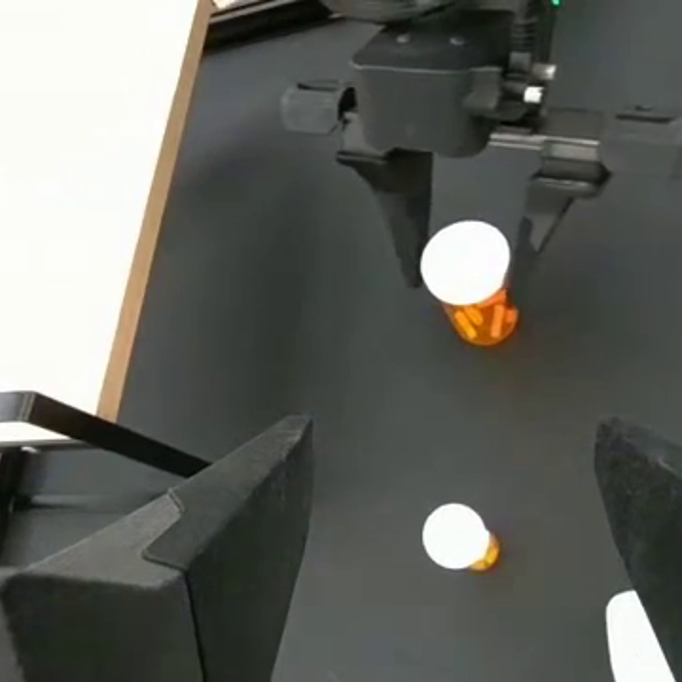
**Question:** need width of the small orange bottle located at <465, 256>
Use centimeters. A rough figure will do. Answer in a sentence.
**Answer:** The span of the small orange bottle located at <465, 256> from edge to edge is 4 cm.

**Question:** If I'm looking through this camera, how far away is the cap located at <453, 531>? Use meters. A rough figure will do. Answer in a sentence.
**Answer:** The cap located at <453, 531> is at a depth of 0.26 m.

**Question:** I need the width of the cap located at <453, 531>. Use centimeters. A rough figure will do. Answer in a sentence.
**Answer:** To grasp the cap located at <453, 531>, the gripper must open about 3 cm.

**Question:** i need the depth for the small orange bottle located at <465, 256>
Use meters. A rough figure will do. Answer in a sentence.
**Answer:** The z-distance from the camera to the small orange bottle located at <465, 256> is 0.31 m.

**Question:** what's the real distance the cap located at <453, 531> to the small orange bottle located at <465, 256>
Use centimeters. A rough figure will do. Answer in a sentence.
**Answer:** The Euclidean distance from the cap located at <453, 531> to the small orange bottle located at <465, 256> measures 13 cm.

